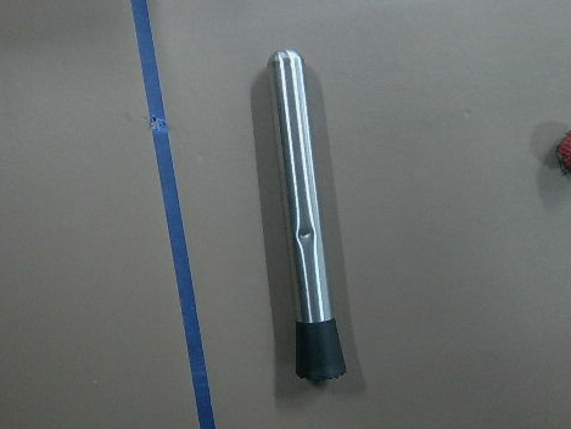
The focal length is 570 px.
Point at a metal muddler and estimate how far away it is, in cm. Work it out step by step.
Pixel: (319, 351)
Edge pixels: (292, 52), (321, 380)
Apparent size = √((321 − 292)² + (380 − 52)²) = 329 px
Physical size ≈ 20.5 cm
Distance = focal length × physical size ÷ apparent size = 570 × 20.5 ÷ 329 = 35.5 cm
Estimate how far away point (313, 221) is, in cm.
35.6
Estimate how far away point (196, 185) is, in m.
0.370
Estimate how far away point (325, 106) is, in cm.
37.6
